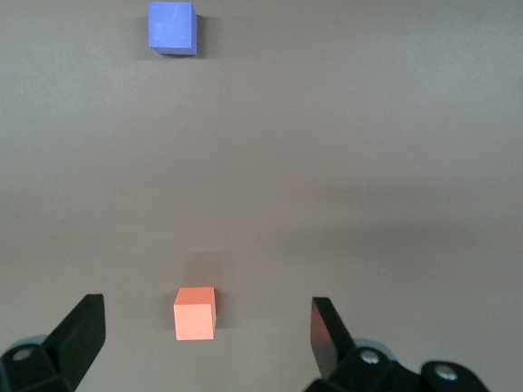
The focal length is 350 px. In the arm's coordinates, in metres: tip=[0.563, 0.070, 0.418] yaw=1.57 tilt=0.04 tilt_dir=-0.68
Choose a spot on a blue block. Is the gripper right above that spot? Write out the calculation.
Blue block: pixel (172, 19)
Where the gripper would land: (232, 173)
Error right in the image ≈ -0.078 m
Error up in the image ≈ 0.223 m
Image right, in the arm's axes = (cos(yaw), sin(yaw)) = (cos(1.57), sin(1.57)) = (0.001, 1.000)
Image up, in the arm's axes = (-sin(yaw), cos(yaw)) = (-1.000, 0.001)
Move = error right × image right + error up × image up = -0.078 × (0.001, 1.000) + 0.223 × (-1.000, 0.001) = (-0.223, -0.078) m
New position = tip + move = (0.563, 0.070) + (-0.223, -0.078) = (0.340, -0.008) m
Length of the move = √((-0.223)² + (-0.078)²) = 0.236 m
Lined up (within 0.02 m)? 0.236 ≥ 0.02, so no
